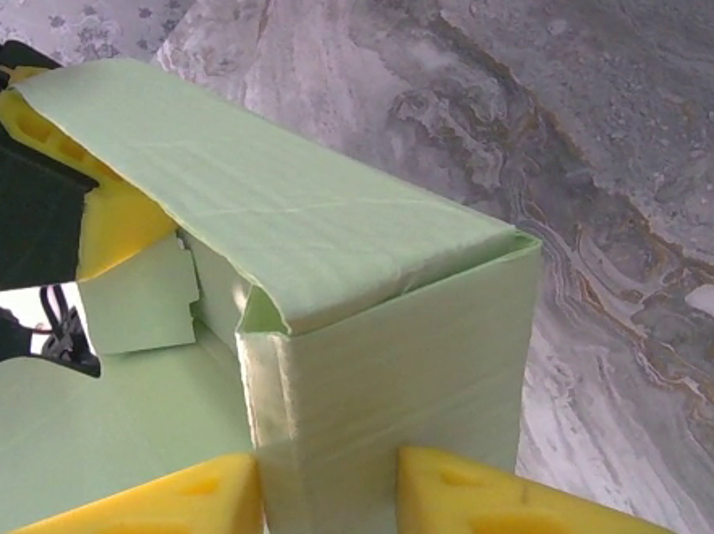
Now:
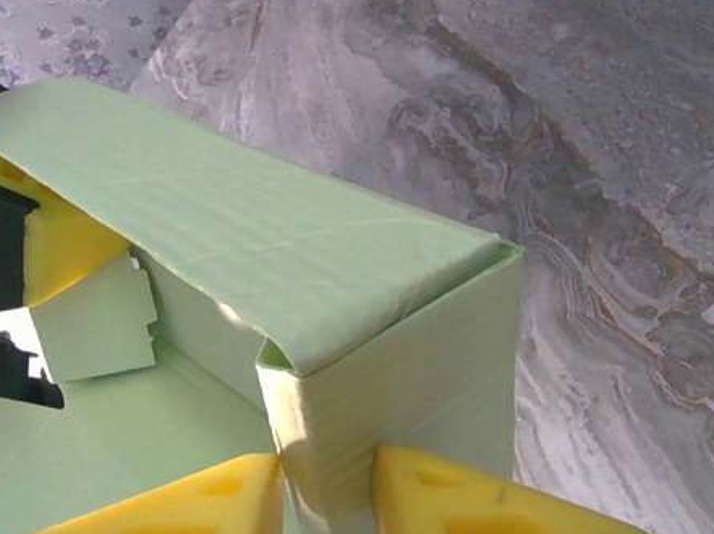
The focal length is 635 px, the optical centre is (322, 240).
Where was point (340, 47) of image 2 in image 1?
[344, 40]
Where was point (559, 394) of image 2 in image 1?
[545, 374]
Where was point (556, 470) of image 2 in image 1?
[540, 448]
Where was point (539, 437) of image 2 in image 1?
[525, 416]
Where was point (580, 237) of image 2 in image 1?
[570, 223]
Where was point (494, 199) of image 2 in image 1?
[489, 187]
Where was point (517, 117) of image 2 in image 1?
[513, 108]
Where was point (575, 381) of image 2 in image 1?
[561, 361]
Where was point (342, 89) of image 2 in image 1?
[345, 81]
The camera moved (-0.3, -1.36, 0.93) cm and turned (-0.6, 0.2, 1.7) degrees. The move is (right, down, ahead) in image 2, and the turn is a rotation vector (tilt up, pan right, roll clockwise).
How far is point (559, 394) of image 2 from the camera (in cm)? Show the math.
In image 1: (545, 374)
Lens distortion: small
With the camera's turn undone = (545, 374) rotated by (0.6, -0.2, -1.7) degrees = (546, 360)
Parallax in y = 360 − 394 = -34 px
Pixels from centre = 360 − 240 = 120 px
Depth = (focal length × move down − pixels from centre × move ahead) ÷ parallax = (635 × (-1.36) − 120 × 0.93) ÷ (-34) = (-863.6 − 111.6) ÷ (-34) = -975.2 ÷ (-34) = 28.7 cm
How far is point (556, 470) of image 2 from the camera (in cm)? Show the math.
In image 1: (540, 448)
Lens distortion: small
With the camera's turn undone = (540, 448) rotated by (0.6, -0.2, -1.7) degrees = (543, 434)
Parallax in y = 434 − 470 = -36 px
Pixels from centre = 434 − 240 = 194 px
Depth = (focal length × move down − pixels from centre × move ahead) ÷ parallax = (635 × (-1.36) − 194 × 0.93) ÷ (-36) = (-863.6 − 180.42) ÷ (-36) = -1044.02 ÷ (-36) = 29.0 cm
